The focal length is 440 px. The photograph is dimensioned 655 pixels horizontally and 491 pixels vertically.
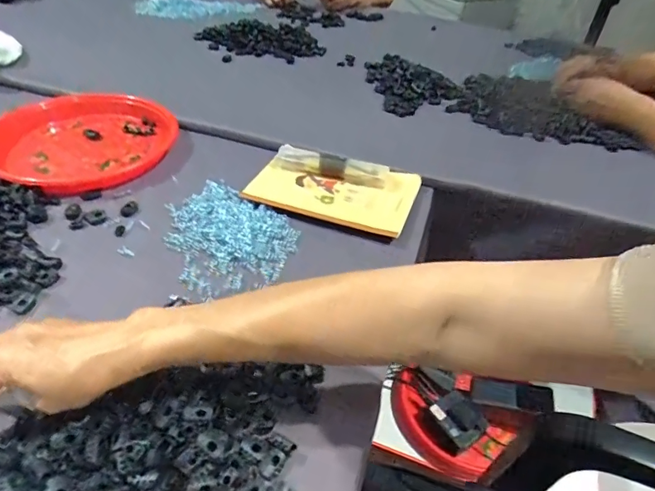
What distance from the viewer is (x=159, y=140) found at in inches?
27.21

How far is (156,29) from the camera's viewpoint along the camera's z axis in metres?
1.056

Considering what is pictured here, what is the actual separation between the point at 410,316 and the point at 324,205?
0.316 meters

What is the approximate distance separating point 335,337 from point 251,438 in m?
0.122

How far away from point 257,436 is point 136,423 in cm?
9.0

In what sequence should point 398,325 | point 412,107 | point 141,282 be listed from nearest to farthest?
1. point 398,325
2. point 141,282
3. point 412,107

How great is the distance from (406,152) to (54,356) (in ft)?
3.130

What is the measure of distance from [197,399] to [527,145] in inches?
27.13

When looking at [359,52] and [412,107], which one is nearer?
[412,107]

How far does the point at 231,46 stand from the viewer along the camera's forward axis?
0.977m

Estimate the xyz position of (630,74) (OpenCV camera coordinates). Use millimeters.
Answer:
(615, -346, 911)

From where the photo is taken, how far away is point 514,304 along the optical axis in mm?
256

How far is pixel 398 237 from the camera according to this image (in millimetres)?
533

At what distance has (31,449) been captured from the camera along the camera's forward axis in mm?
316

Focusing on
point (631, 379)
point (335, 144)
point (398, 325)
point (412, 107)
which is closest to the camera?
point (631, 379)

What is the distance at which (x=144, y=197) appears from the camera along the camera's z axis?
571mm

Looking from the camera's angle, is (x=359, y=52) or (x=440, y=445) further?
(x=359, y=52)

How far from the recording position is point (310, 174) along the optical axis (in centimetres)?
62.8

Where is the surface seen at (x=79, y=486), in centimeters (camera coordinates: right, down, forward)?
(-16.5, 16.1, 29.3)

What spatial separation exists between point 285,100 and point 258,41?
0.143 m

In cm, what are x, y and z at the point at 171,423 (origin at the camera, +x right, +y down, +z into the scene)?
(-11.5, 13.1, 32.6)

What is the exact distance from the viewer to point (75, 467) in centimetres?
30.1

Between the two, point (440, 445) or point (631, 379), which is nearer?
point (631, 379)
